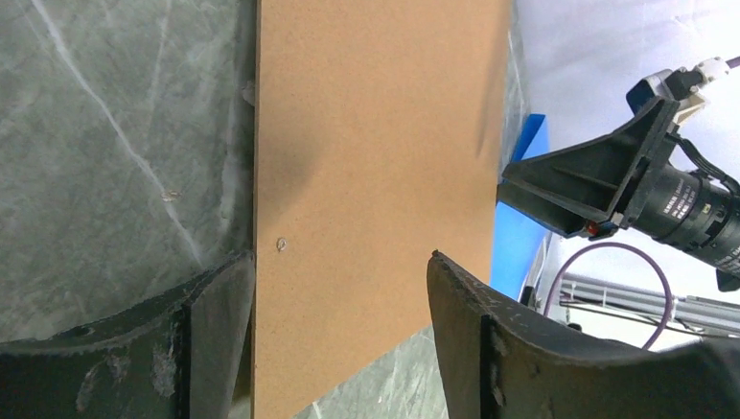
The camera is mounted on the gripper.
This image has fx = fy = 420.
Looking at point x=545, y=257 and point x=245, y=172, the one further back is point x=545, y=257.
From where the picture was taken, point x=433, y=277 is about 13.6 cm away.
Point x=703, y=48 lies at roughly 43.4 cm from the camera.
